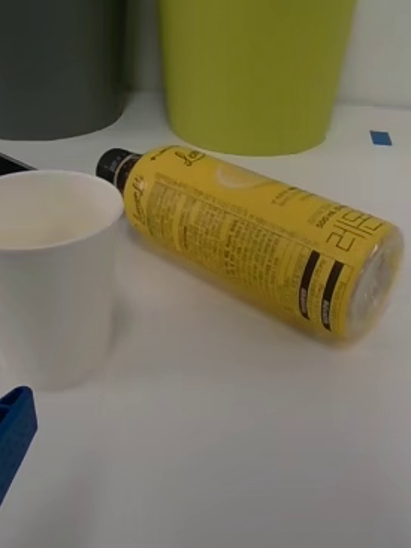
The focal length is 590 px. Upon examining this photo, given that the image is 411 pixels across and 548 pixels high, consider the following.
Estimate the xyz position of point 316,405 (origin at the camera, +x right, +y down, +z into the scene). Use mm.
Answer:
(52, 60, 274)

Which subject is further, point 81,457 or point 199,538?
point 81,457

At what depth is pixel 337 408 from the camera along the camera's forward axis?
273 millimetres

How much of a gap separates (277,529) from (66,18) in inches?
16.50

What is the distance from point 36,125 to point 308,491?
1.333 feet

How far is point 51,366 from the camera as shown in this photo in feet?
0.88

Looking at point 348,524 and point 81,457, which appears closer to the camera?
point 348,524

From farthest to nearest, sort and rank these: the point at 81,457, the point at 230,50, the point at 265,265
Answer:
the point at 230,50 > the point at 265,265 > the point at 81,457

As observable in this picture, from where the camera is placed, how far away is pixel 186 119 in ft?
1.73

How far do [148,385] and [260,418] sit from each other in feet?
0.18

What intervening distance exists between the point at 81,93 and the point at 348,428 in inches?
15.29

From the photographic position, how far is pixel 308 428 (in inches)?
10.34

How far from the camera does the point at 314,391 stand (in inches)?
11.08

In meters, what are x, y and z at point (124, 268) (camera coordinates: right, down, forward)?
(-0.049, -0.004, 0.365)

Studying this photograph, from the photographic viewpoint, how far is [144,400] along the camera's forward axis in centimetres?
27.5

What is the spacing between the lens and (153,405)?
10.78 inches

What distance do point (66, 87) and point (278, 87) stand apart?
185 mm

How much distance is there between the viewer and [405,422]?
0.27 meters

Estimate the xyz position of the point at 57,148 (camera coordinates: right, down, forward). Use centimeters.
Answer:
(-12.9, -11.0, 51.8)

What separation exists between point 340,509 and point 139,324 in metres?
0.14

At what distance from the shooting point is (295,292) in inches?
11.61

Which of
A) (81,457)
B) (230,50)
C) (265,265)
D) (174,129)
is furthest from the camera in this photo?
(174,129)
